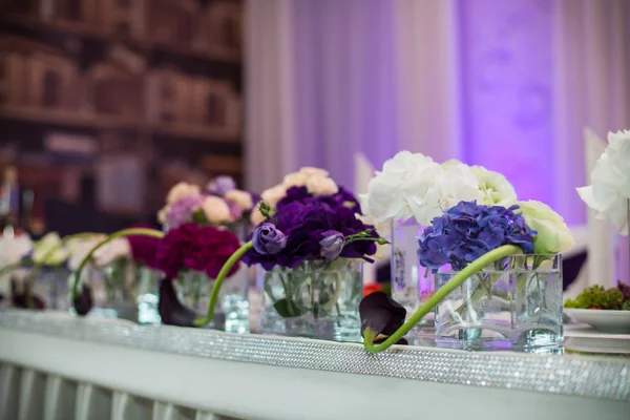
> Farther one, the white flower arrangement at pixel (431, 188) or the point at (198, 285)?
point at (198, 285)
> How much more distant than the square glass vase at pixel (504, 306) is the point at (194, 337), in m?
0.29
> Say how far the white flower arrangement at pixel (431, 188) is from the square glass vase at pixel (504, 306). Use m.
0.18
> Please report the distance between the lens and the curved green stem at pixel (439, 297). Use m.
1.27
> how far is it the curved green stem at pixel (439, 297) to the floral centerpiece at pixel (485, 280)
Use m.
0.09
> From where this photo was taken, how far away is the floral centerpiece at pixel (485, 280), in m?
1.33
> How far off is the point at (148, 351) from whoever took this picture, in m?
1.72
